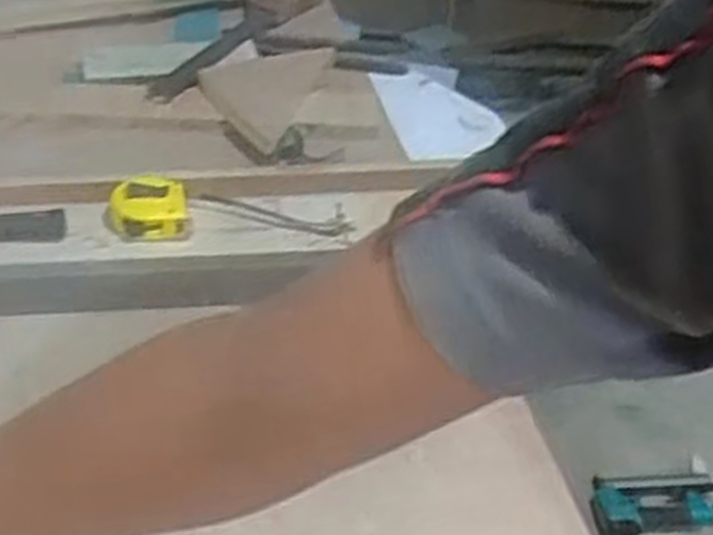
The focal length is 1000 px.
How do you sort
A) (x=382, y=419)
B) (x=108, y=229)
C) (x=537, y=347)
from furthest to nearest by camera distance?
(x=108, y=229), (x=382, y=419), (x=537, y=347)

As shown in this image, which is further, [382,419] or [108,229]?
[108,229]

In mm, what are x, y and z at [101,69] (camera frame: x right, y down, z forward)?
(-307, -238, 1181)

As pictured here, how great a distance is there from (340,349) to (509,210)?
0.239 ft

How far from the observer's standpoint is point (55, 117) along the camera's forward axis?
1082mm

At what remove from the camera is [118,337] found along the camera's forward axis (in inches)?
32.51

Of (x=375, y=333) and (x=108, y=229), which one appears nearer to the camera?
(x=375, y=333)

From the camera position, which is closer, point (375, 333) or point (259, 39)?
point (375, 333)

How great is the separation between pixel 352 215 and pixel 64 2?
0.630 m

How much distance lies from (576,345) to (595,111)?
0.066 meters

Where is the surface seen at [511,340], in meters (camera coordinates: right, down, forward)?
(0.043, 0.021, 0.300)

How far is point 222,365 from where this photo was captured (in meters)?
0.355

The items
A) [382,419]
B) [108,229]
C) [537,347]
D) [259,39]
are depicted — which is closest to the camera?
[537,347]

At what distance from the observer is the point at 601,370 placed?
0.303 meters

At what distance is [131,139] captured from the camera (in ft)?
3.525

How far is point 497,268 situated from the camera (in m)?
0.296

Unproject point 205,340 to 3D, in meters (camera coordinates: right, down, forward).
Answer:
(-0.056, 0.027, 0.363)

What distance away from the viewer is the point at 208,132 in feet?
3.561

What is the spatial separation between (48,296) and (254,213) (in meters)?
0.213

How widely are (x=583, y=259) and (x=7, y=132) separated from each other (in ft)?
2.941

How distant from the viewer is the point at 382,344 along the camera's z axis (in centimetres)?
32.4

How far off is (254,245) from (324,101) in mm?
289

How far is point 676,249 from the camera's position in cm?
27.1
